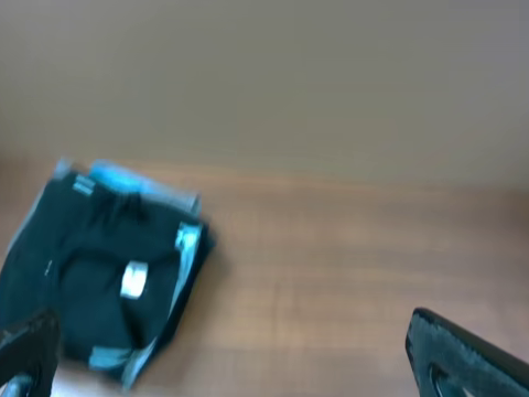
Q1. What lateral offset do the fingertips have to make up to be aligned with the black fabric @ (x=98, y=231)? I need it in centimetres. Roughly is fine.
A1. 17 left

Q2. how far in front of the tool tip is the black fabric @ (x=98, y=231), along the approach
I need it in centimetres. Roughly is fine. Just the number.
A2. 30

